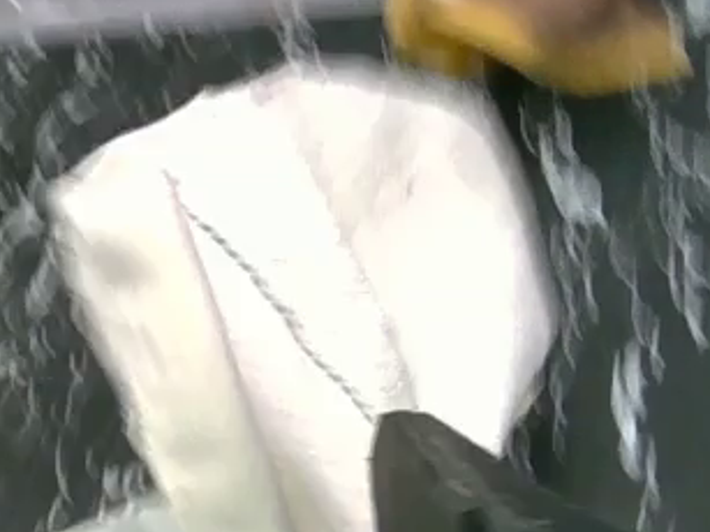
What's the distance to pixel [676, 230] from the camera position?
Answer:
I'd say 0.520 m.
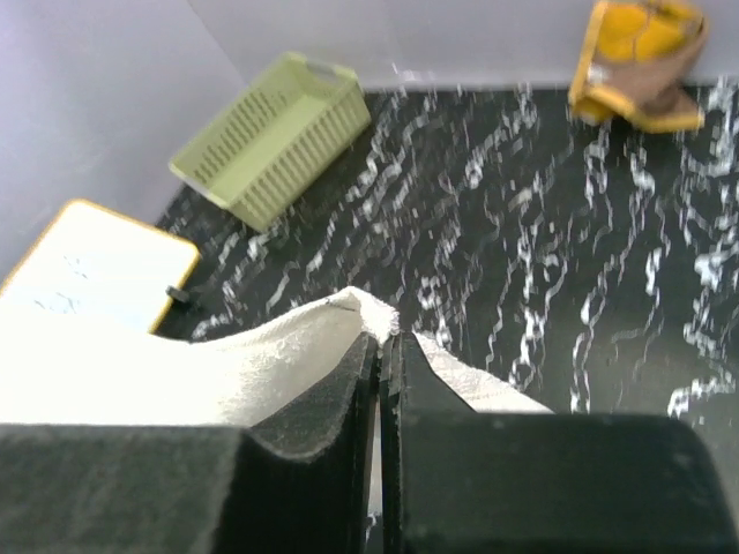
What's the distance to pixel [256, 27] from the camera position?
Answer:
I'd say 0.935 m.
